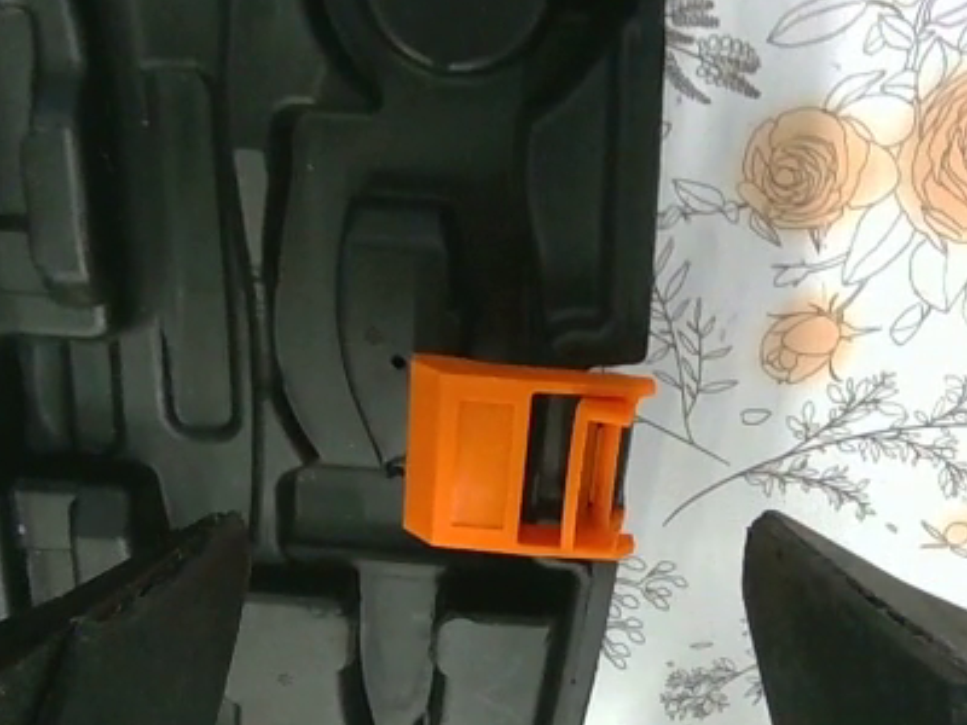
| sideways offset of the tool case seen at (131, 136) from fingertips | 3 in to the left. |
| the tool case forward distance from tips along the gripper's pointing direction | 3 in. |
